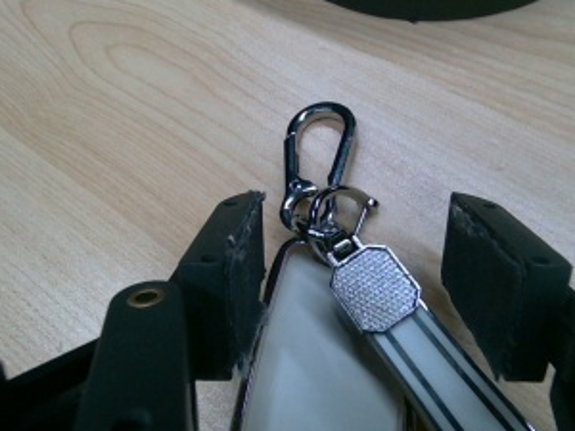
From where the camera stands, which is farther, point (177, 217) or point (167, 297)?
point (177, 217)

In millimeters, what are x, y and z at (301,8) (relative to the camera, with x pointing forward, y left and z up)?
(152, -6, 76)

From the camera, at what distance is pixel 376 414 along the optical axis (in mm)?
90

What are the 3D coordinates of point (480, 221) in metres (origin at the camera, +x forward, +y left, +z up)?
(0.078, -0.037, -0.001)

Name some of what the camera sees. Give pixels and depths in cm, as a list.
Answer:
- cream-white keychain fob (319,362): 9.5 cm
- silver clasp (319,158): 13.0 cm

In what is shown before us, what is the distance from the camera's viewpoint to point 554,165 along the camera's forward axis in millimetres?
115

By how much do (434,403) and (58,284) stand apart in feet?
0.362

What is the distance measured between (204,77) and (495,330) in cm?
12.3

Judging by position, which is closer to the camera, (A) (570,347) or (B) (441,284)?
(A) (570,347)

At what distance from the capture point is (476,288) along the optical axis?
0.258ft

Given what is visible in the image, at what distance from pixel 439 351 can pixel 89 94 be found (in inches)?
5.63

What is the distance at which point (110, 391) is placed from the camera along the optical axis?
0.165 ft

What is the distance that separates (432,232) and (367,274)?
0.034m

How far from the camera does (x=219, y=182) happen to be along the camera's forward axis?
5.22 inches

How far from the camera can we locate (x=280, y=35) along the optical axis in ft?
0.490

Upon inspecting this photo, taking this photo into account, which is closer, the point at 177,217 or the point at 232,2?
the point at 177,217

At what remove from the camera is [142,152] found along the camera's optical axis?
14.2 centimetres

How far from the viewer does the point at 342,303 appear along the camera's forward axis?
0.297 ft
